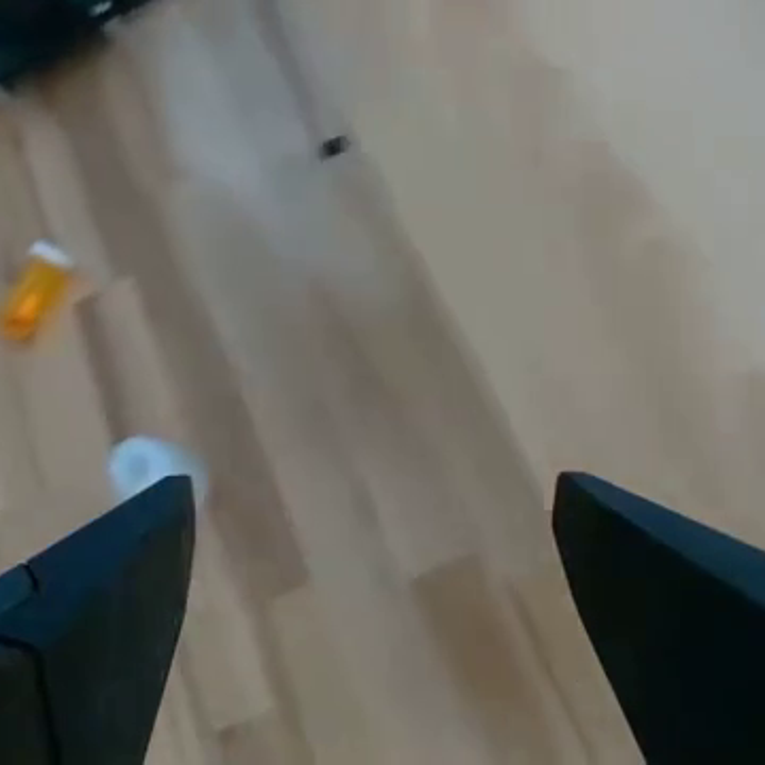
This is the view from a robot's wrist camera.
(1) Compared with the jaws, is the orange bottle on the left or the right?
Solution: Left
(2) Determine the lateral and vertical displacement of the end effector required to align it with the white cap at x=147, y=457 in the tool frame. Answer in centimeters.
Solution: 9.6 cm to the left and 9.9 cm down
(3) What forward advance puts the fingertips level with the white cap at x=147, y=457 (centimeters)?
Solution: ~21.0 cm
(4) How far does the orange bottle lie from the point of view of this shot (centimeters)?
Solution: ~45.1 cm
